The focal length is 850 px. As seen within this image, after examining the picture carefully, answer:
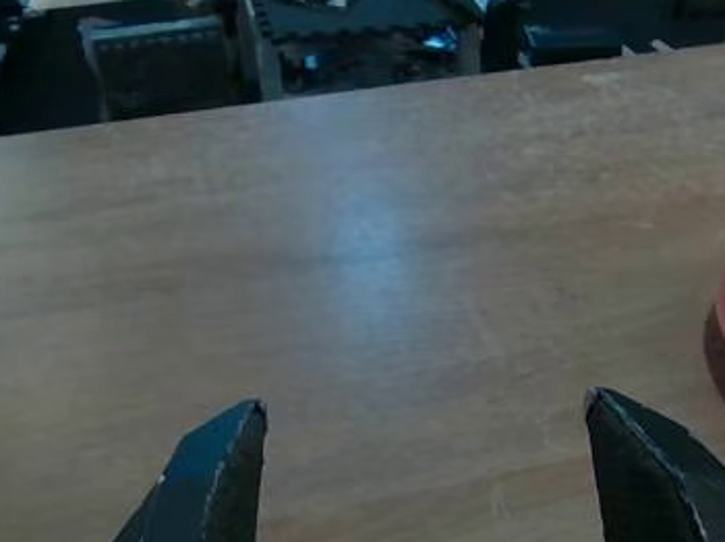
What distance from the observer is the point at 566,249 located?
435 mm

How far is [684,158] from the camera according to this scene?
51.7 centimetres

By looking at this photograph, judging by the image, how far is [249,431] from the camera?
0.336 ft

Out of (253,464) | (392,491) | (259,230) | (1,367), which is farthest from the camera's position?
(259,230)

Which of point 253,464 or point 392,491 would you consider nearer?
point 253,464

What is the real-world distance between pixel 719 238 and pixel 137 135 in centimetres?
37.8

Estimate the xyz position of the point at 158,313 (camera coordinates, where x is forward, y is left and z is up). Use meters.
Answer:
(0.412, 0.098, -0.021)

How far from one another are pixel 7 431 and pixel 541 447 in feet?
0.704

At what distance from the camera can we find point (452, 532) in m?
0.286

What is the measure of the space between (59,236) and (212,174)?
10.2 cm

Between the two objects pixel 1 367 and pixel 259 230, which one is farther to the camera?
pixel 259 230

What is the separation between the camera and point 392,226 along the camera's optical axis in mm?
465

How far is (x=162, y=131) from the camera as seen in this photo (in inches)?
23.48

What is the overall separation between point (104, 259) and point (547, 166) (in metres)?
0.262

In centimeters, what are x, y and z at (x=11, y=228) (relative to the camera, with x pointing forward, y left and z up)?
(49.3, 20.1, 2.4)

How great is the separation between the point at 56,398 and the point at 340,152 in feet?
0.837

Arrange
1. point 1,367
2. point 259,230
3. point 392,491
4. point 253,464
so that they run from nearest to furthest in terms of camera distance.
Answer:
point 253,464 → point 392,491 → point 1,367 → point 259,230

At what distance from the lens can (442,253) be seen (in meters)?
0.439

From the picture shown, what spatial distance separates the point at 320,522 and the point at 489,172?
0.912 feet

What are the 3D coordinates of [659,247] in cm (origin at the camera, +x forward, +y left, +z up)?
(43.1, -15.0, 1.1)

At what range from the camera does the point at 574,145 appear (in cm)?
54.0

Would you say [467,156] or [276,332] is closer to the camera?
[276,332]

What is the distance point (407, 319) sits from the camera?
0.391m
